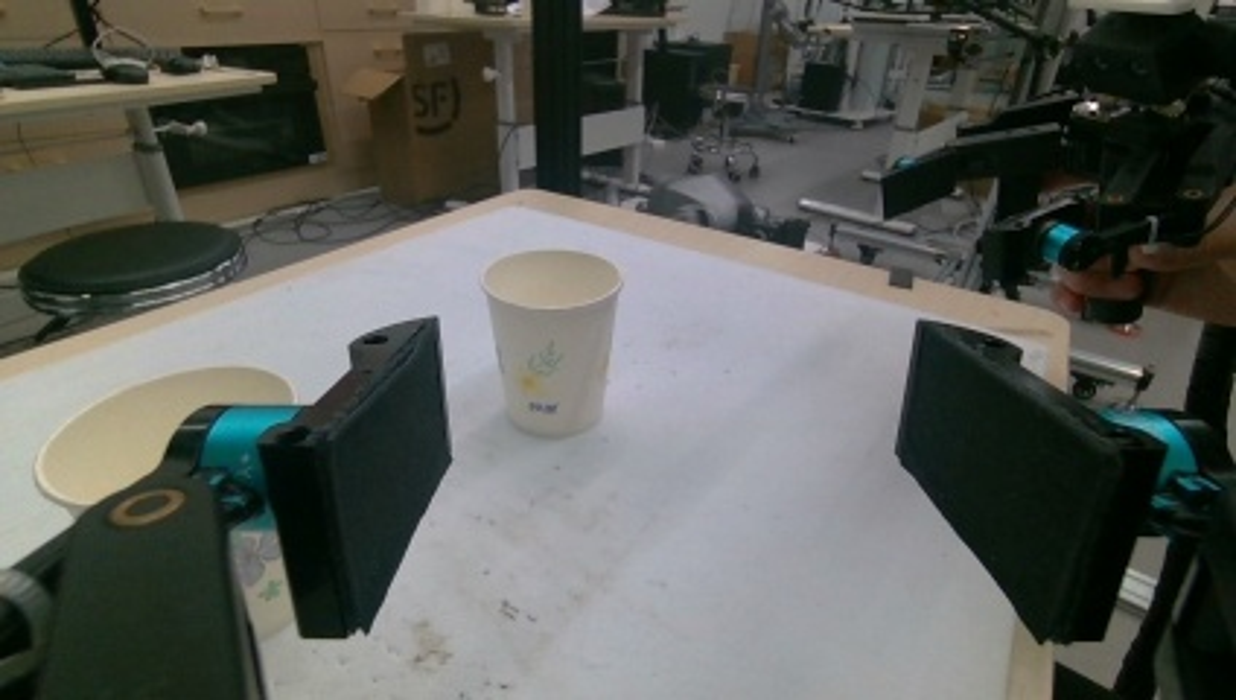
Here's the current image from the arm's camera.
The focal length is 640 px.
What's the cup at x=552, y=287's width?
The cup at x=552, y=287: about 2.2 inches.
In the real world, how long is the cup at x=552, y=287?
Roughly 3.9 inches at its longest.
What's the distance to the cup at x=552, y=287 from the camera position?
13.7 inches or so.
